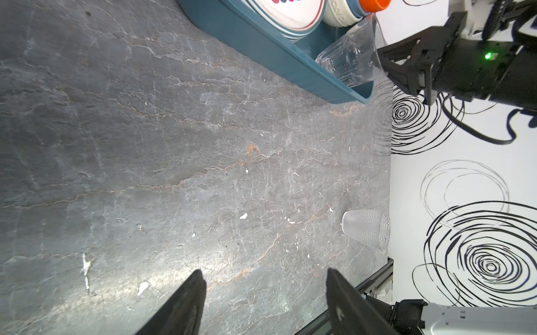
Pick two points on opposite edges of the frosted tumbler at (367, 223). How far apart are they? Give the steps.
True size ≈ 6.6 cm
Edges: (361, 242), (372, 210)
Apparent size = √((372 - 361)² + (242 - 210)²) = 34 px
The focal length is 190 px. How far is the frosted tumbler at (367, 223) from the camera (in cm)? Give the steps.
Distance = focal length · true size / apparent size = 190 · 6.6 / 34 = 36.9 cm
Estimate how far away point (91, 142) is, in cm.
14.3
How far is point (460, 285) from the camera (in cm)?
56.6
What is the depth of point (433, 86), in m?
0.255
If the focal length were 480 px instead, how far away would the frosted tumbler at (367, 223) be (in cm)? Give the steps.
Distance = focal length · true size / apparent size = 480 · 6.6 / 34 = 93.2 cm
